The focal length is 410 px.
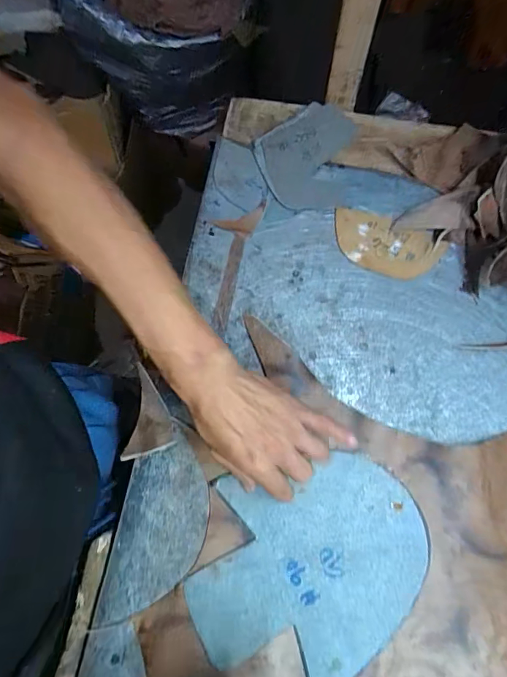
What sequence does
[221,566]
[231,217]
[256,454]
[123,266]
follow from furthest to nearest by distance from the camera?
[231,217], [221,566], [256,454], [123,266]

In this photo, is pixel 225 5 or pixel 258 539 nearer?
pixel 258 539

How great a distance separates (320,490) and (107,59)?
1159 millimetres

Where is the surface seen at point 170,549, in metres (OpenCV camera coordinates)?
(-0.079, 0.202, 0.395)

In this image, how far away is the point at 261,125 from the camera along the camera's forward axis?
53.4 cm

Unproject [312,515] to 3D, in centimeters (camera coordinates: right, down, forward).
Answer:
(5.7, 17.1, 40.1)

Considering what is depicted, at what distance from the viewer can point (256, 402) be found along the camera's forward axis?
1.136 feet

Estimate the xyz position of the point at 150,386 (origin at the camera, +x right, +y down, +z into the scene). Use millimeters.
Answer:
(-109, 50, 433)

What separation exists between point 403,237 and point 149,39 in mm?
876

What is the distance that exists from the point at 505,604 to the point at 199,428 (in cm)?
32.3

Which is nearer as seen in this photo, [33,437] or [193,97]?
[33,437]

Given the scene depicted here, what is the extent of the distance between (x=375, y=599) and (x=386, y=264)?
1.125 ft

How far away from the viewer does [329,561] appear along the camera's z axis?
0.39 m

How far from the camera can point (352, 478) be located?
0.41 meters

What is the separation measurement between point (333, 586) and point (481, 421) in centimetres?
22.3

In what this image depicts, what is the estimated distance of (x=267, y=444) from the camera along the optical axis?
1.121 feet

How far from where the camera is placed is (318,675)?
1.184ft

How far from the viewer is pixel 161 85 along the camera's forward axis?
1.07 meters

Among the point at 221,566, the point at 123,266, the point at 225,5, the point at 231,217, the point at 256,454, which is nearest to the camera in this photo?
the point at 123,266

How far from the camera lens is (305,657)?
366 mm

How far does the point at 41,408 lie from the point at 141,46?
959mm

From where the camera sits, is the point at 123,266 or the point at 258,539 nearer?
the point at 123,266

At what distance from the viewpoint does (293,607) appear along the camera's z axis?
37.7 cm
